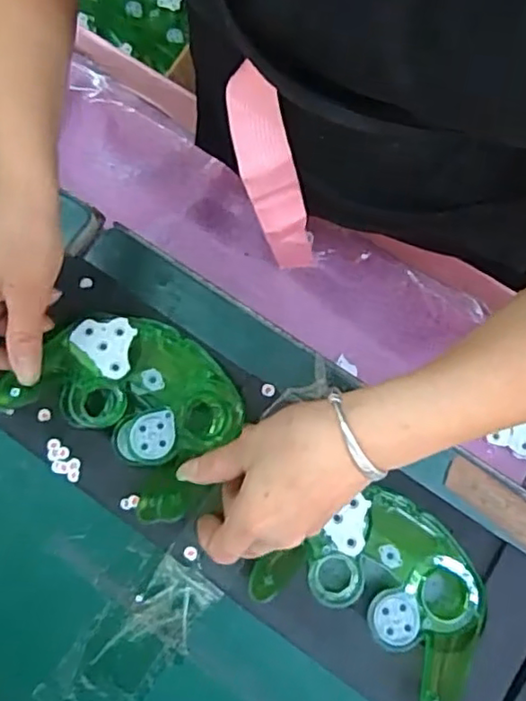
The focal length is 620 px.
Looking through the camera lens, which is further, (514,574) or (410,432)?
(514,574)

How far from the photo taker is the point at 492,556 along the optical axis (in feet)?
1.34

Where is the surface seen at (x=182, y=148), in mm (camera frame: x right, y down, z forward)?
(-77, -200, 602)

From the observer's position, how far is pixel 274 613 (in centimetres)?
40.5

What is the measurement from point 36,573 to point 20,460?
7.7 cm

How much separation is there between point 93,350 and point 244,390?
0.10 m

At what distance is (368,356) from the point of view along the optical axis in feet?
1.83

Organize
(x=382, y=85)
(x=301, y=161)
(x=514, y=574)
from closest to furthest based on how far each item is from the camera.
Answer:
(x=382, y=85), (x=301, y=161), (x=514, y=574)

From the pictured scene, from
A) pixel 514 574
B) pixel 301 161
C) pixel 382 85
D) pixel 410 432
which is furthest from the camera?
pixel 514 574

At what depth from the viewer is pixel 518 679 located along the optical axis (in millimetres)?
389

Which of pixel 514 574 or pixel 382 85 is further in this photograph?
pixel 514 574

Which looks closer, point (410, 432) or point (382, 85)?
point (382, 85)

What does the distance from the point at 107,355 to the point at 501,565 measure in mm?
289

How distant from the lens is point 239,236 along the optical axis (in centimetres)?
58.4

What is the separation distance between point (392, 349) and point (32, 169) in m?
0.34

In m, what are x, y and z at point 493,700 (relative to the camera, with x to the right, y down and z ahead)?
(0.140, 0.209, 0.387)

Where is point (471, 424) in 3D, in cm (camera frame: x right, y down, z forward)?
(10.1, 3.4, 29.9)

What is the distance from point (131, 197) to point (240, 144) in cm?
28.5

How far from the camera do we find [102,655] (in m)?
0.43

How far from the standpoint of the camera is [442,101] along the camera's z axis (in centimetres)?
21.5

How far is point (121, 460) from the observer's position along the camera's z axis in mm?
420

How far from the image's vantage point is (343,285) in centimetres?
57.6

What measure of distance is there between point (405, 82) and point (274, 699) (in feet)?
1.28
